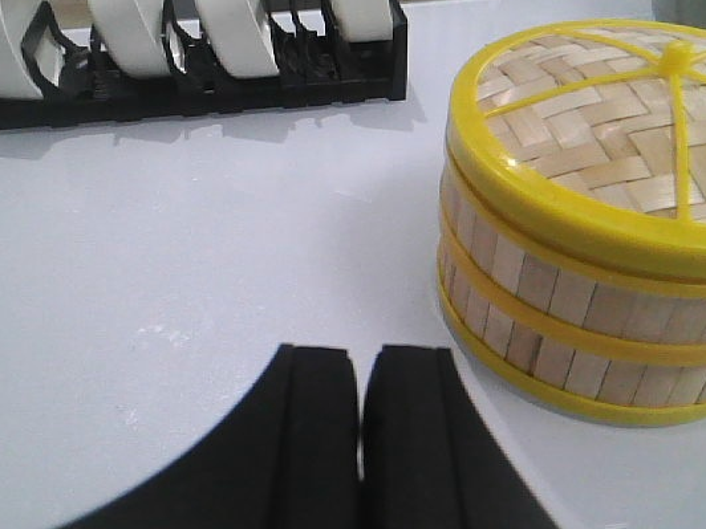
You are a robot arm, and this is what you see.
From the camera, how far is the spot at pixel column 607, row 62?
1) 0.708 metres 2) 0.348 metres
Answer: 2)
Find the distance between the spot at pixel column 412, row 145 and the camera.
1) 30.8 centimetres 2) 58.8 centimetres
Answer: 2)
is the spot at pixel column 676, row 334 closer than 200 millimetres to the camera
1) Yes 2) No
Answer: 2)
